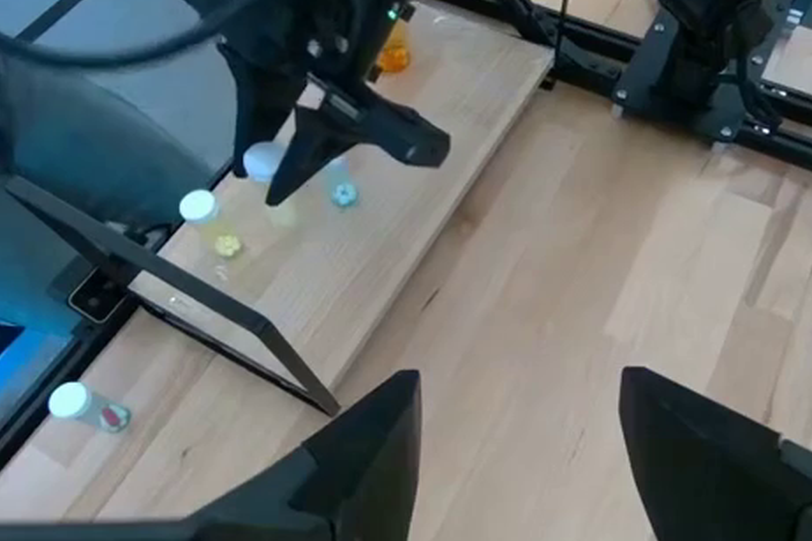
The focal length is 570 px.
**Is the claim 'the round white cap @ (266, 152) is not on the left side of the photo' correct?
[A] no
[B] yes**
A

**To get the bottle @ (199, 207) out of the picture by the longest sideways route, do I slide it right or left?
[A] left
[B] right**
B

